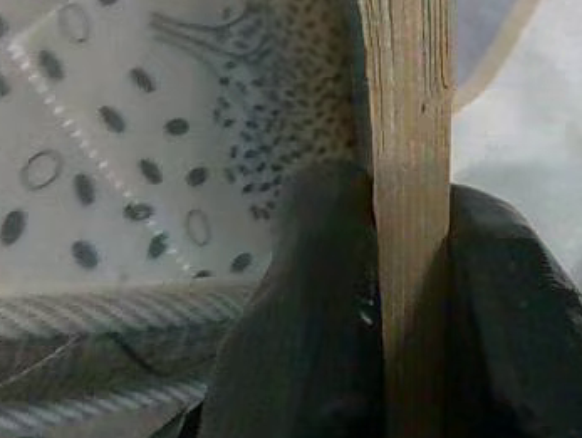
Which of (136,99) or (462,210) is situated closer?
(462,210)

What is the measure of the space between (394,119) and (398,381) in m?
0.029

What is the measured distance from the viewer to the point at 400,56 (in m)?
0.076

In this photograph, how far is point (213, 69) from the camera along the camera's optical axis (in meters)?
0.216

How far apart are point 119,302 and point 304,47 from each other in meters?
0.114

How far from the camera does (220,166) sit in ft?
0.703

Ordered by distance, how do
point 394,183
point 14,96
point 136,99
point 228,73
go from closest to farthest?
1. point 394,183
2. point 14,96
3. point 136,99
4. point 228,73

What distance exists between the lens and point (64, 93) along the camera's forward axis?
18.1 cm

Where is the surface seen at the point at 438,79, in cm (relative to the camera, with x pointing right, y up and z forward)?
(1.7, 1.6, 7.6)

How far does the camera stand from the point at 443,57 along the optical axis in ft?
0.248

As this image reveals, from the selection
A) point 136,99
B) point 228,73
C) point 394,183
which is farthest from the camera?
point 228,73

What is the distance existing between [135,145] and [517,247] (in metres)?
0.141

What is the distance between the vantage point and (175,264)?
0.652 feet

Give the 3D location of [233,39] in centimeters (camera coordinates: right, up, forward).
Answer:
(-1.8, 5.9, 22.4)

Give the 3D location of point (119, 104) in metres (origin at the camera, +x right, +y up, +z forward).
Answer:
(-0.046, 0.031, 0.191)

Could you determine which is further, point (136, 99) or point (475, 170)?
point (475, 170)

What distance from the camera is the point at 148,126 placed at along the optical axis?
7.77 inches

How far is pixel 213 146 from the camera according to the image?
0.213 m

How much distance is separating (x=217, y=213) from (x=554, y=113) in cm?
11.3

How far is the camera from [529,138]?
220 millimetres

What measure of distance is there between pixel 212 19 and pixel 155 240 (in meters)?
0.074

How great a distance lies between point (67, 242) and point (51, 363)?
0.030m

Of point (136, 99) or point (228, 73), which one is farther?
point (228, 73)
